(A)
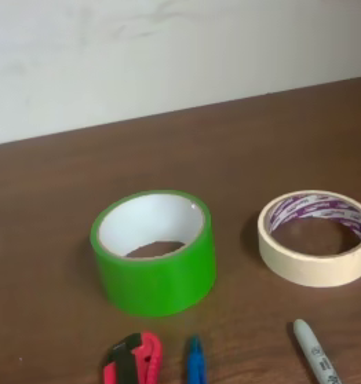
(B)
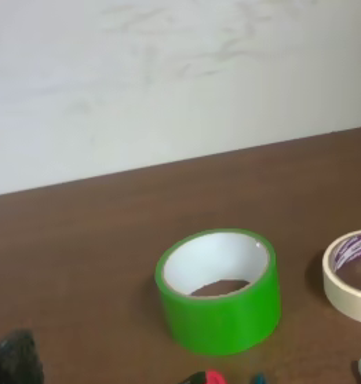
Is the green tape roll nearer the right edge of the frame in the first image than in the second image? no
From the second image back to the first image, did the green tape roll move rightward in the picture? no
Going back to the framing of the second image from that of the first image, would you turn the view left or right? left
